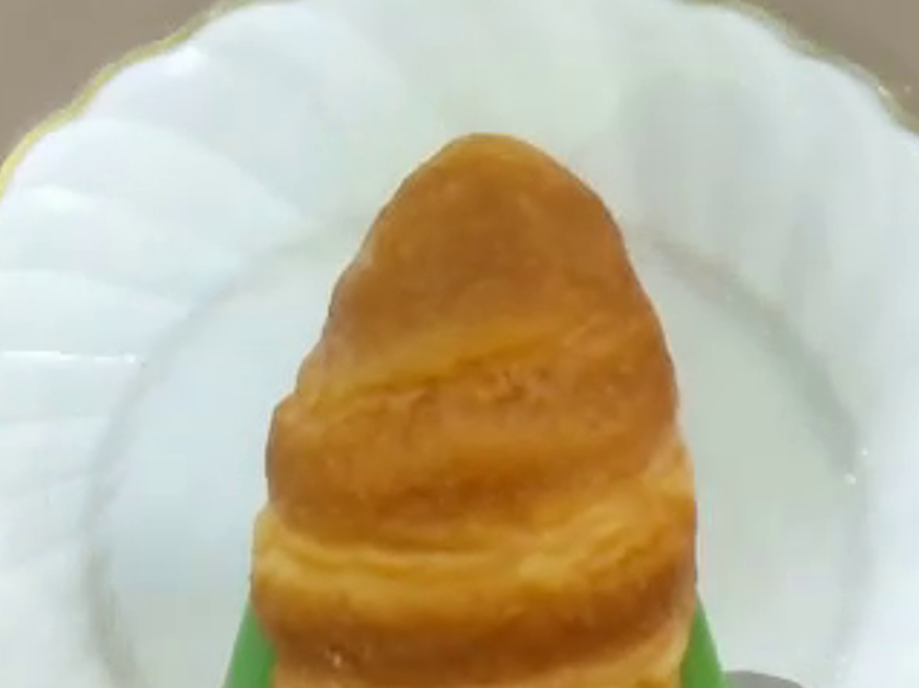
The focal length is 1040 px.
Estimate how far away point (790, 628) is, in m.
0.186
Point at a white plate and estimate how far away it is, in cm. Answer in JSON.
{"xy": [119, 315], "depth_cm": 17.0}
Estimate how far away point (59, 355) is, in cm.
17.2
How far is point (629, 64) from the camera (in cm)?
15.2
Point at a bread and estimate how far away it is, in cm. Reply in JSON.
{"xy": [471, 554], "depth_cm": 10.1}
